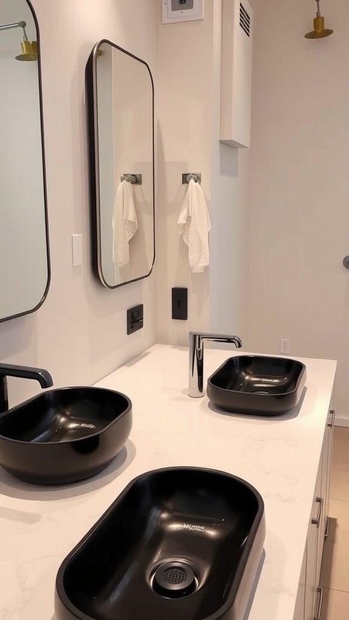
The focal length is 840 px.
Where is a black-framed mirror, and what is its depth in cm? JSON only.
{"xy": [121, 163], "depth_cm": 315.8}
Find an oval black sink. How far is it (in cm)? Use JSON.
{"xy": [257, 385], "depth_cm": 315.2}
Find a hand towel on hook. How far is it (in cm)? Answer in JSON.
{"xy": [196, 227], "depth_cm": 348.5}
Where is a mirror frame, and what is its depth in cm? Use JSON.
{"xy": [96, 160], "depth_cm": 293.2}
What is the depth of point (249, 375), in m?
3.203
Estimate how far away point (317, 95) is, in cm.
459.5
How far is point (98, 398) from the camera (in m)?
2.681
